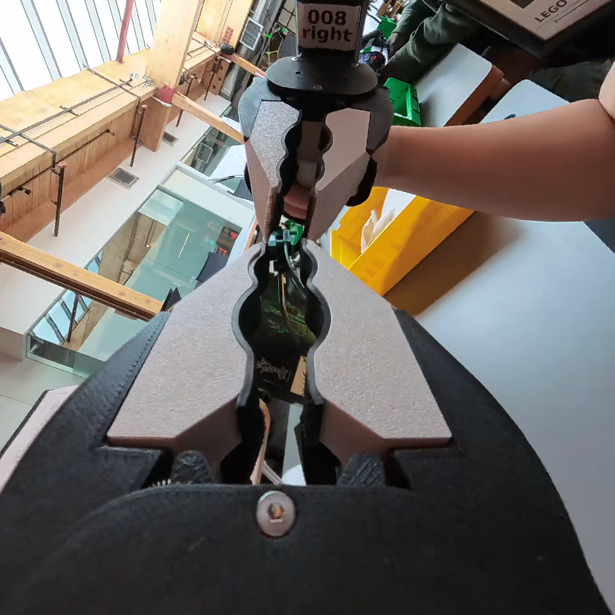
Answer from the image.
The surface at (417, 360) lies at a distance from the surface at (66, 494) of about 73 mm.
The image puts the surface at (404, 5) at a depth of 989 mm.
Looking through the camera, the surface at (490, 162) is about 274 mm away.
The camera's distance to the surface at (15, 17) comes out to 3831 mm.
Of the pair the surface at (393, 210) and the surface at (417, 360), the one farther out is the surface at (393, 210).
